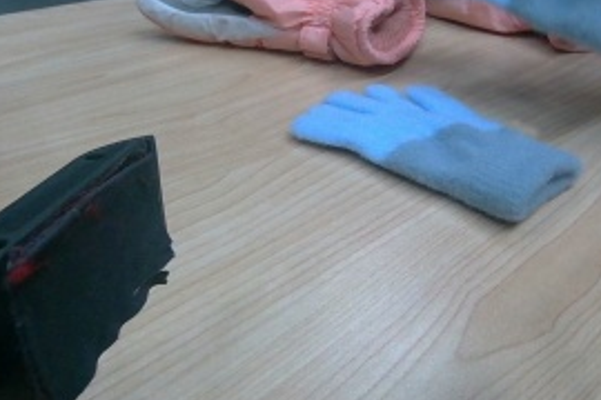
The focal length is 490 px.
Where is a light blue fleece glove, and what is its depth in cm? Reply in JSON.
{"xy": [415, 132], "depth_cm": 23.6}
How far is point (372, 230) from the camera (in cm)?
19.4
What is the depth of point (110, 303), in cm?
7.3
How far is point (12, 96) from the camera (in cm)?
28.9
